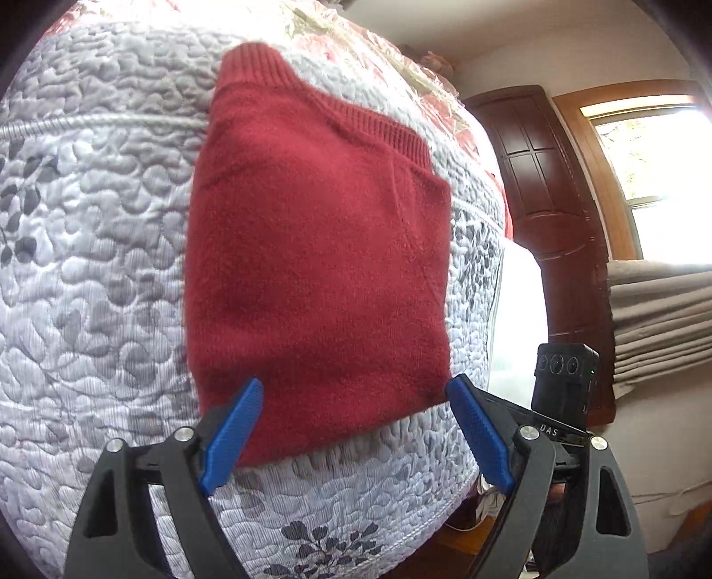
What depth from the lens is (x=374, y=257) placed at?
18.7 centimetres

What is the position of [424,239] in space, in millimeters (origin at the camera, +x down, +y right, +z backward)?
(-56, 61, -231)

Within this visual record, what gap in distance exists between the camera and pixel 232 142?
12.6 centimetres

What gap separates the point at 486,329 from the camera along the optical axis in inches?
20.47

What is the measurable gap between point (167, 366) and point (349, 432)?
0.133 metres

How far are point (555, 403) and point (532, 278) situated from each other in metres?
0.592

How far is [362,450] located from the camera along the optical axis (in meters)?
0.235

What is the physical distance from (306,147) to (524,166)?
1355 mm

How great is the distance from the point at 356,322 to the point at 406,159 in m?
0.165

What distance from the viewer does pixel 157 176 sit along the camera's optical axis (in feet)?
0.461

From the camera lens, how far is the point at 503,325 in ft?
1.897

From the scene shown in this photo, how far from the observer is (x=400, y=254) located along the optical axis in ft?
0.678

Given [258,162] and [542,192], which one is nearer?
[258,162]

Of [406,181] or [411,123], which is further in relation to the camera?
[411,123]

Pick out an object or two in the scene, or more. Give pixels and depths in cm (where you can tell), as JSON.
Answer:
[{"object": "quilted bedspread", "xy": [89, 276]}, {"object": "dark red knitted sweater", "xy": [321, 250], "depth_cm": 15.8}, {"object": "bright window", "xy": [659, 147]}, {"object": "dark wooden door", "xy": [548, 201], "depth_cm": 98.2}]

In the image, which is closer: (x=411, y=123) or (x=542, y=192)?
(x=411, y=123)

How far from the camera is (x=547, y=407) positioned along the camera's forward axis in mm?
199

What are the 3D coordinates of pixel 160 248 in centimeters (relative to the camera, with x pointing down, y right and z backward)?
(-3.7, -13.3, -14.9)
